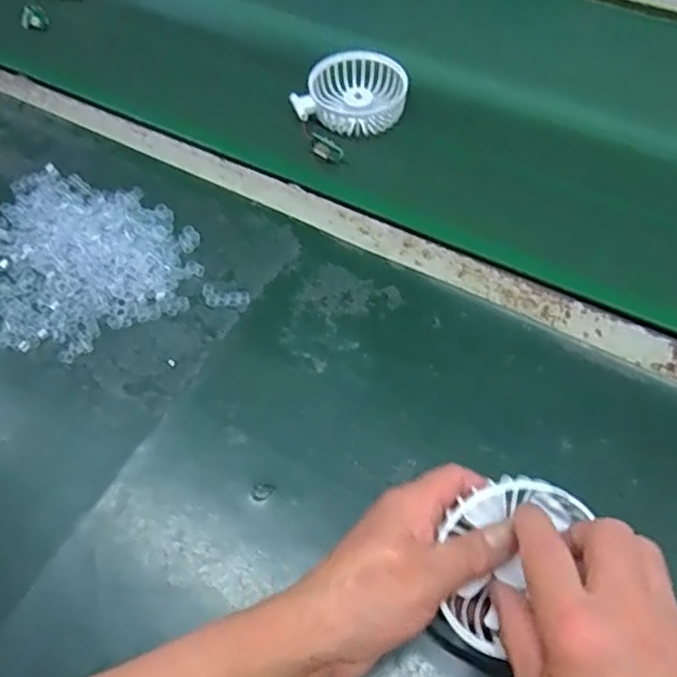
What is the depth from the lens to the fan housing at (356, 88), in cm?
60.8
